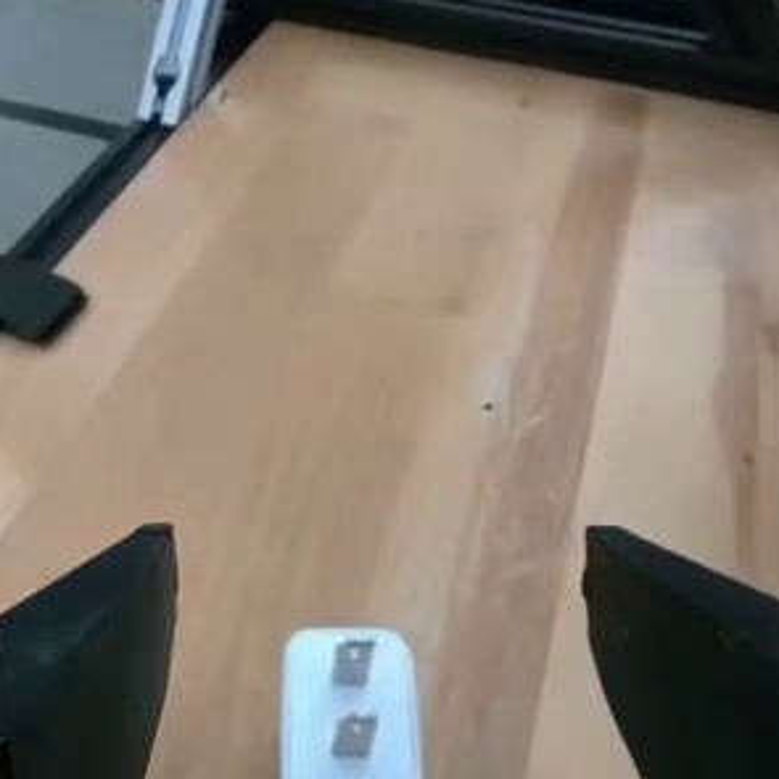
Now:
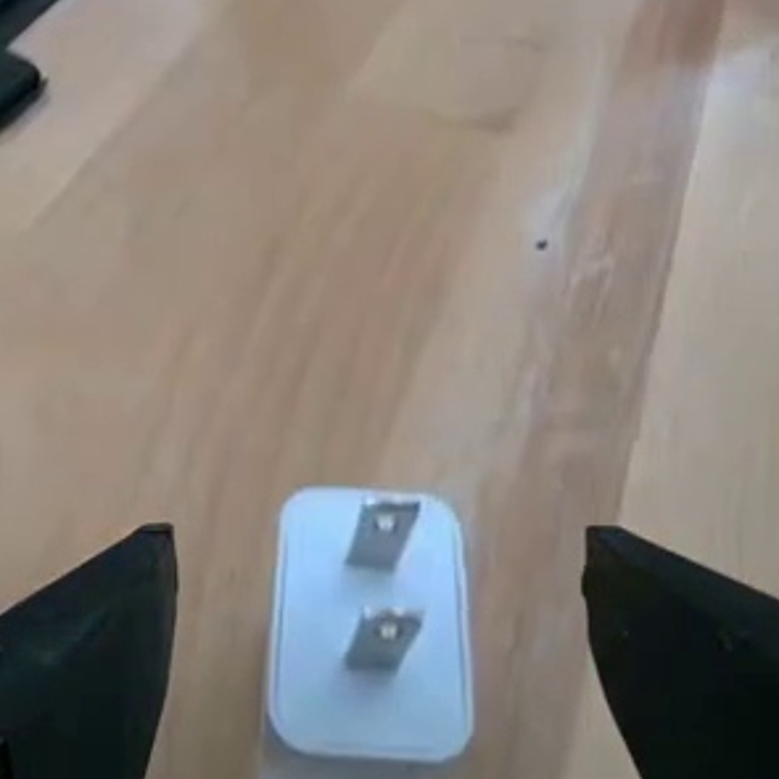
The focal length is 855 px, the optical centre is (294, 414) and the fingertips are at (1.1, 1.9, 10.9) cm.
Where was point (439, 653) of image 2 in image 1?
[398, 743]
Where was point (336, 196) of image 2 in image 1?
[323, 376]
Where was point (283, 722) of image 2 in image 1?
out of view
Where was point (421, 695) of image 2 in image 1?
[387, 773]
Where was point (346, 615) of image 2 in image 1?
[330, 719]
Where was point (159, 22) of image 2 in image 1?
[174, 237]
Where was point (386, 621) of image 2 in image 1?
[354, 722]
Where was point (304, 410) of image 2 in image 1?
[305, 558]
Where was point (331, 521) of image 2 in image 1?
[319, 653]
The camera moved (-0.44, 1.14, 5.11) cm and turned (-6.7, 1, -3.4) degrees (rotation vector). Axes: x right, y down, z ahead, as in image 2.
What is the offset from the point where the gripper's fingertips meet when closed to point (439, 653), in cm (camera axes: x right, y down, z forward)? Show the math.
Match in image 1: (398, 743)
Lens distortion: small
Without the rotation = (398, 743) rotated by (6.7, -1, 3.4) degrees = (363, 637)
Disparity in x = 363 - 439 = -76 px
Pixels from centre = 363 - 294 = 69 px
Depth = (focal length * move right - pixels from centre * move ahead) / disparity = (855 * (-0.44) - 69 * 5.11) / (-76) = (-376.2 - 352.59) / (-76) = -728.79 / (-76) = 9.6 cm
Right of the camera = (x - centre x) * depth / focal length = (439 - 294) * 9.6 / 855 = 1.6 cm
Down from the camera = (y - centre y) * depth / focal length = (653 - 414) * 9.6 / 855 = 2.7 cm
Offset = (right, down, depth) - fingertips = (1.6, 2.7, 9.6) - (1.1, 1.9, 10.9) = (0.5, 0.8, -1.3) cm
Would the fingertips close on that exact spot? yes
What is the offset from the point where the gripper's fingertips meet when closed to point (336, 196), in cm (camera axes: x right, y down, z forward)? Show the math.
Match in image 1: (323, 376)
Lens distortion: small
Without the rotation = (323, 376) rotated by (6.7, -1, 3.4) degrees = (314, 276)
Disparity in y = 276 - 196 = 80 px
Pixels from centre = 276 - 414 = -138 px
Depth = (focal length * move down - pixels from centre * move ahead) / disparity = (855 * 1.14 - (-138) * 5.11) / 80 = (974.7 - (-705.18)) / 80 = 1679.88 / 80 = 21.0 cm
Right of the camera = (x - centre x) * depth / focal length = (336 - 294) * 21.0 / 855 = 1.0 cm
Down from the camera = (y - centre y) * depth / focal length = (196 - 414) * 21.0 / 855 = -5.4 cm
Offset = (right, down, depth) - fingertips = (1.0, -5.4, 21.0) - (1.1, 1.9, 10.9) = (-0.1, -7.3, 10.1) cm
Would the fingertips close on that exact spot? no
